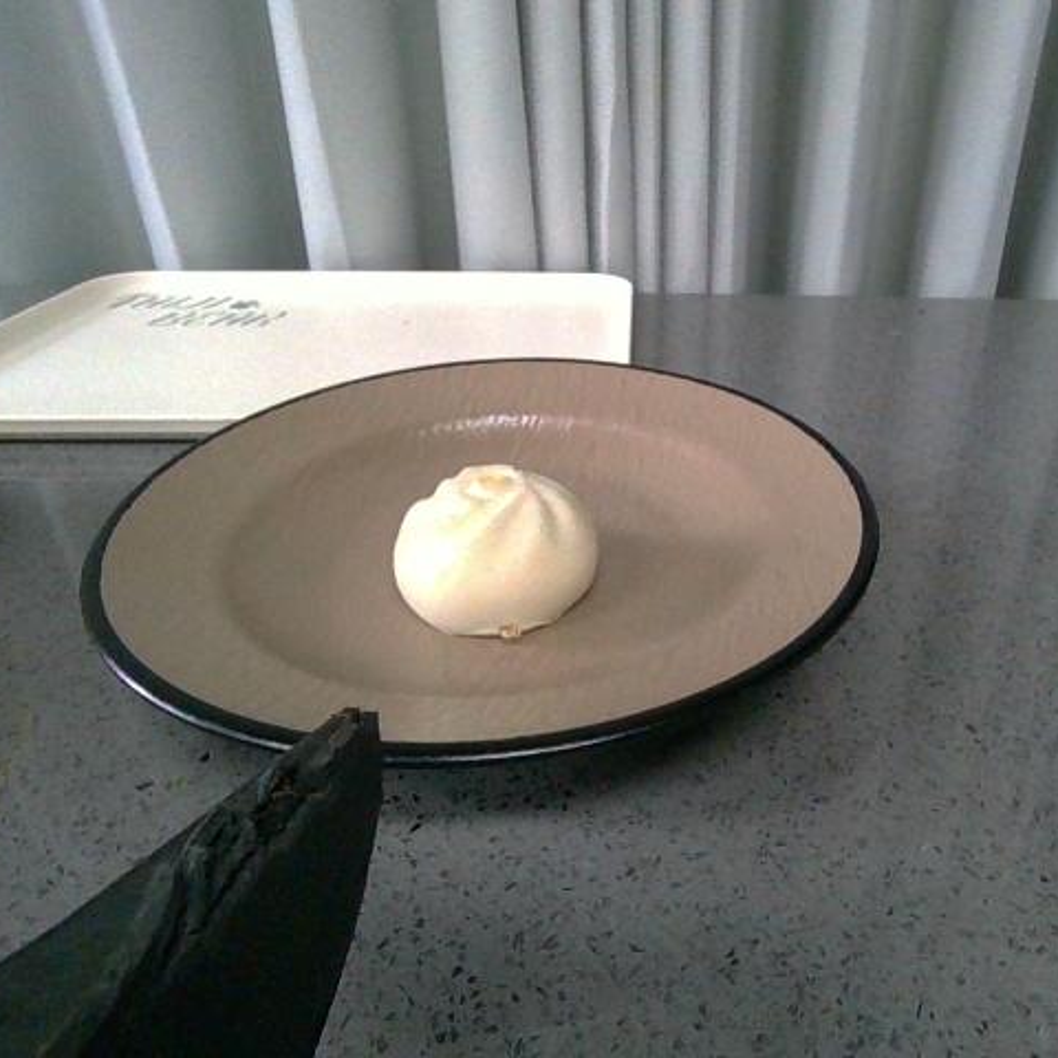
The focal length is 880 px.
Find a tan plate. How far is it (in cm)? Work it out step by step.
Location: (241, 600)
Opposite edges: (82, 601), (874, 522)
Size in the image = √((874 − 82)² + (601 − 522)²) = 796 px
Real size ≈ 21.0 cm
Depth = focal length × real size / size in the image = 880 × 21.0 / 796 = 23.2 cm
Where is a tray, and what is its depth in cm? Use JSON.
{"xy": [139, 353], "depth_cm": 52.6}
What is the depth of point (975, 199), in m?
0.62
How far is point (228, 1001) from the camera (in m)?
0.07
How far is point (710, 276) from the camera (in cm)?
65.5
